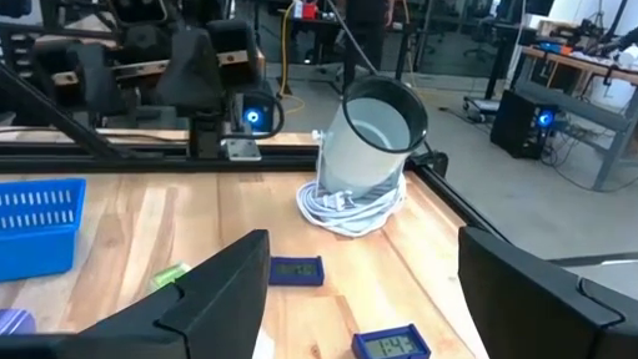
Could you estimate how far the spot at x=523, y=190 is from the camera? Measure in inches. About 110.8 inches
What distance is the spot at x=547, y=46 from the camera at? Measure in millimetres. About 3346 millimetres
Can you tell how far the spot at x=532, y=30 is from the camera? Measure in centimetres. About 348.6 centimetres
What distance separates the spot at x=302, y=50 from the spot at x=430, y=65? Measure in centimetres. About 156.1 centimetres
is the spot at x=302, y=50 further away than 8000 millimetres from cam No
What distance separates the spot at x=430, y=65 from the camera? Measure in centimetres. About 479.8 centimetres
